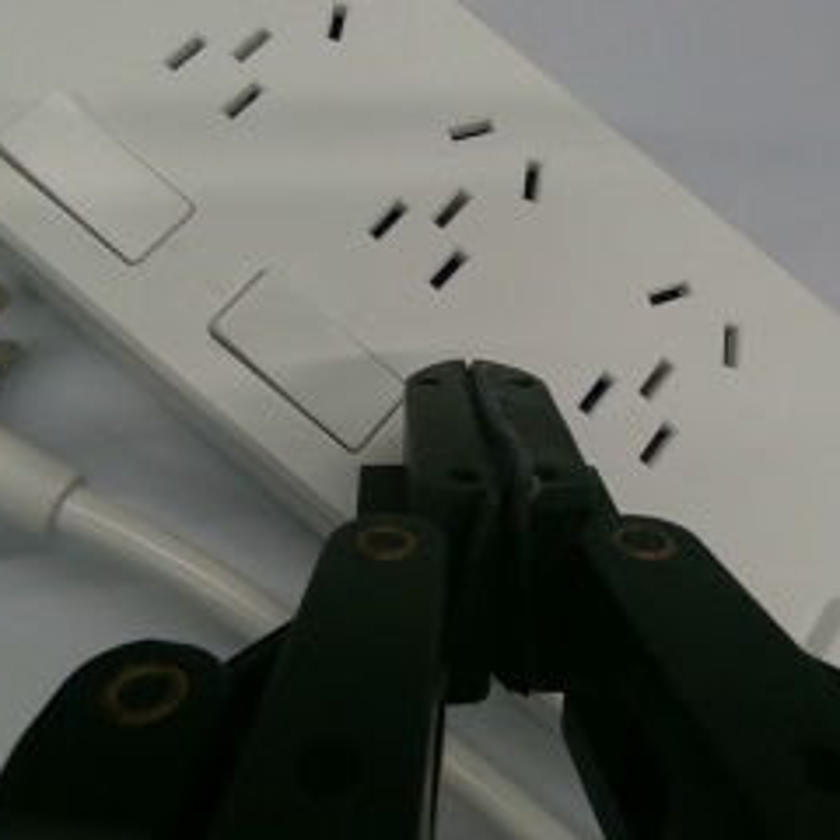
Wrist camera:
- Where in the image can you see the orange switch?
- No orange switch in view, so I can't say.
- Locate a rocker switch and estimate the distance from the camera (millimetres).
- (x=306, y=358), 114 mm
